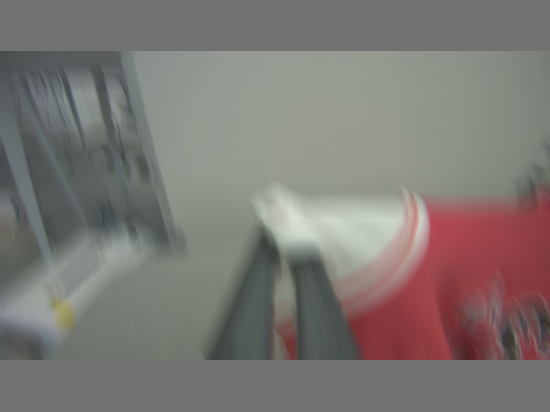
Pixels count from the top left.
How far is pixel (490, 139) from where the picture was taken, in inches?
22.7 inches
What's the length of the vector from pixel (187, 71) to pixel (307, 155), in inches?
13.6 inches
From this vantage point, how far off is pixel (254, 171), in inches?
23.1 inches
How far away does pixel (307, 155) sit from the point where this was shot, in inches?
22.5 inches
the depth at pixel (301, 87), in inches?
19.2 inches
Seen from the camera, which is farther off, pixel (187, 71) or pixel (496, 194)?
Pixel (496, 194)
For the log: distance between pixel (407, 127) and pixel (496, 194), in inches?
18.2 inches
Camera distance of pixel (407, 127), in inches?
21.5 inches
